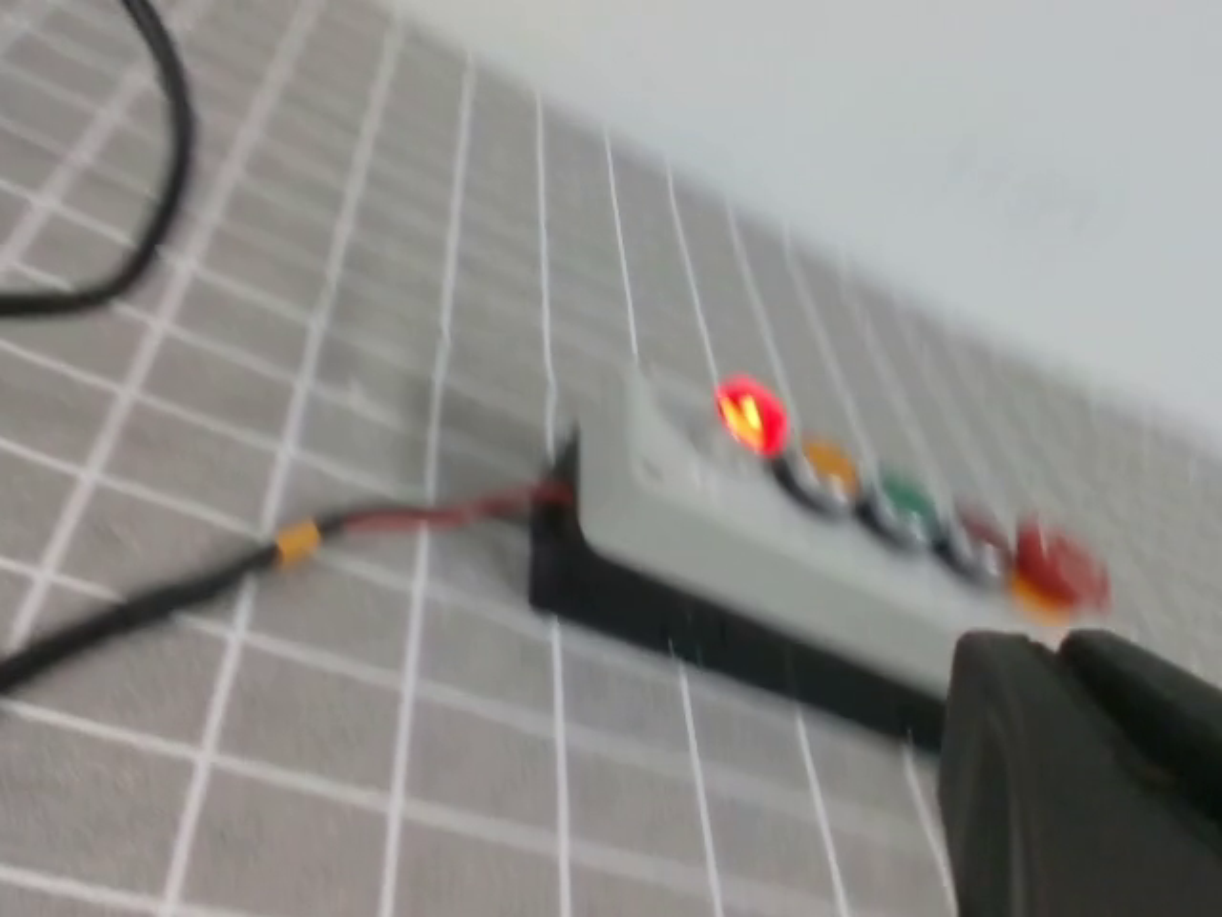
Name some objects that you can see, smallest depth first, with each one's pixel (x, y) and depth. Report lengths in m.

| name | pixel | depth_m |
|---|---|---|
| black cable | [153, 606] | 0.290 |
| black cable | [140, 260] | 0.318 |

